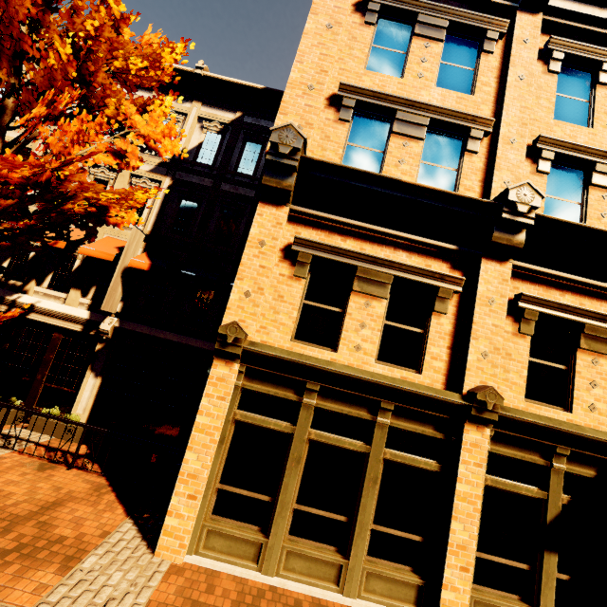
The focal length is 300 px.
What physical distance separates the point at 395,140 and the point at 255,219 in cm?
388

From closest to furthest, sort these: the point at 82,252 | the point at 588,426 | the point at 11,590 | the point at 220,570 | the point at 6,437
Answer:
the point at 11,590
the point at 220,570
the point at 588,426
the point at 6,437
the point at 82,252

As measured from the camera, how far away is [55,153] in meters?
4.35

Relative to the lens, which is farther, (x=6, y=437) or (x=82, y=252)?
(x=82, y=252)

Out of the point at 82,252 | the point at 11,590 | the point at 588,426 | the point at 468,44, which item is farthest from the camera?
the point at 82,252

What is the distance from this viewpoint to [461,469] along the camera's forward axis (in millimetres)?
5684

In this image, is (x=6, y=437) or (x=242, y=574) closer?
(x=242, y=574)

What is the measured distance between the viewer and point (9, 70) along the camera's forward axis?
447 centimetres

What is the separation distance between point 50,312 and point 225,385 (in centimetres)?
805

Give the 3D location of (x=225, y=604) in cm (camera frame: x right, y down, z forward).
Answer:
(-121, 465, 469)

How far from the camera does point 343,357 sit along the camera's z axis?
6.33m

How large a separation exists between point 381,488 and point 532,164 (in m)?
8.18

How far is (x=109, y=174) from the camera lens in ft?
36.9

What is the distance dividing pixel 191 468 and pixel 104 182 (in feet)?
35.6

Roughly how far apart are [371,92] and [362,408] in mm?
7219

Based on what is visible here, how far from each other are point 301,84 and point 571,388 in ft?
29.7

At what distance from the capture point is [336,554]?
5.58 m

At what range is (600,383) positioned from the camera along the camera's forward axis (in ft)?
21.0

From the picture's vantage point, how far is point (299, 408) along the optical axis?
607 cm

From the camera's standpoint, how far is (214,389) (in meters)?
5.81

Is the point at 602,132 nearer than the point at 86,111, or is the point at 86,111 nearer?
the point at 86,111

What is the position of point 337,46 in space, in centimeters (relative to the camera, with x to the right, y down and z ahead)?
(82, -625, 740)

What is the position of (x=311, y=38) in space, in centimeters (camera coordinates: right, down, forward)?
(20, -648, 742)
